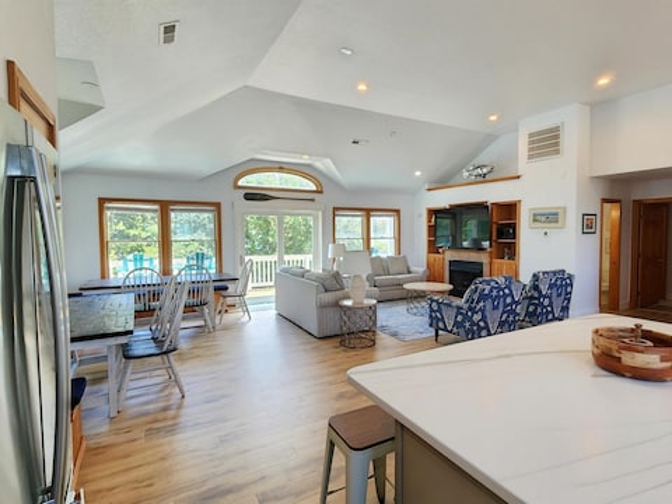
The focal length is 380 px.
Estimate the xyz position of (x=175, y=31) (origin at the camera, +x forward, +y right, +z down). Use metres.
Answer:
(2.85, -1.11, -1.56)

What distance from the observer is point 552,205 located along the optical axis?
18.9ft

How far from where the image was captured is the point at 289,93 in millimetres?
5370

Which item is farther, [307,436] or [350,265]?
[350,265]

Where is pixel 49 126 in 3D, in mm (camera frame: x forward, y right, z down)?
(2144, -1450, -644)

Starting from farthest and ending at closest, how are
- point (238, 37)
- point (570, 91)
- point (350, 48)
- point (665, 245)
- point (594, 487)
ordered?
point (665, 245)
point (570, 91)
point (350, 48)
point (238, 37)
point (594, 487)

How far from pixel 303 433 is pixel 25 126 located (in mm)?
2436

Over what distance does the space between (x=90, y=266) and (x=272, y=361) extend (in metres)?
4.72

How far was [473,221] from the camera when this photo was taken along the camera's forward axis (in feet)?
24.6

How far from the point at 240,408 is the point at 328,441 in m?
1.77

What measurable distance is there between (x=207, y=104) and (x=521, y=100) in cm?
452

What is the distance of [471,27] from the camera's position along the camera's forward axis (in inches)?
141

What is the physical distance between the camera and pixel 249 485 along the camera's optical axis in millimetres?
2278

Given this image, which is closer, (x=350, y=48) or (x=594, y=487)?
(x=594, y=487)

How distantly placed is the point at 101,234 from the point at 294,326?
4066 mm

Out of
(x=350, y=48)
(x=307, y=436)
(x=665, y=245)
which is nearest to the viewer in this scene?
(x=307, y=436)

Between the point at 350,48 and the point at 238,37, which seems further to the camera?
the point at 350,48

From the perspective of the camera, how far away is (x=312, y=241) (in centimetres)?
905

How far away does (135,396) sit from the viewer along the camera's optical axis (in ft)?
11.9

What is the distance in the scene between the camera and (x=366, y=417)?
5.42 ft

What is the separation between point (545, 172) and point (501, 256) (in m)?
1.89

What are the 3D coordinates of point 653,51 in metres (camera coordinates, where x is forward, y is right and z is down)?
(3.78, 3.49, -2.22)

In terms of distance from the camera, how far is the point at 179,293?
3.74 metres
